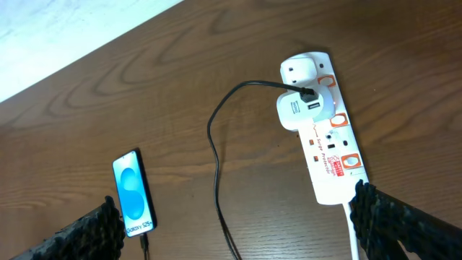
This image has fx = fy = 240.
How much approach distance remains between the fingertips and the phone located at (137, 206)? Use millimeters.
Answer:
273 mm
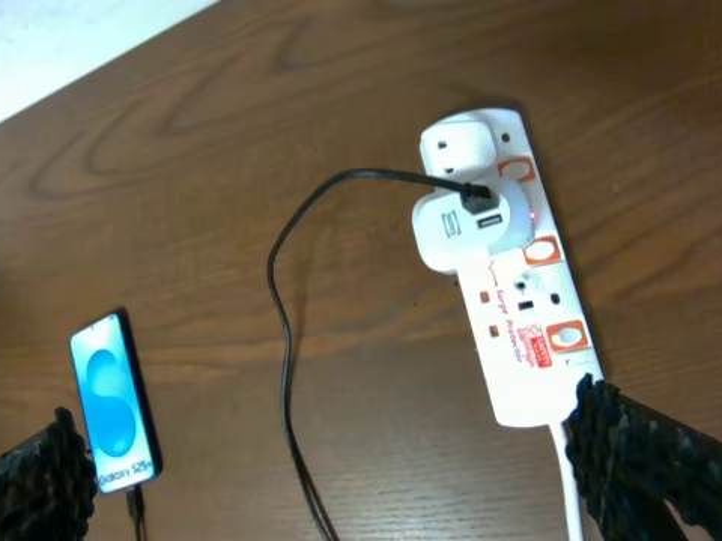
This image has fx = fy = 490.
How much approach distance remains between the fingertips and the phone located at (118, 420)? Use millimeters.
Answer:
279 mm
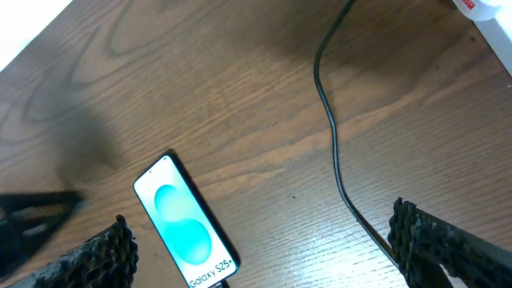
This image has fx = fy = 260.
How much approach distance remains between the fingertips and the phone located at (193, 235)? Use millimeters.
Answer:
157 mm
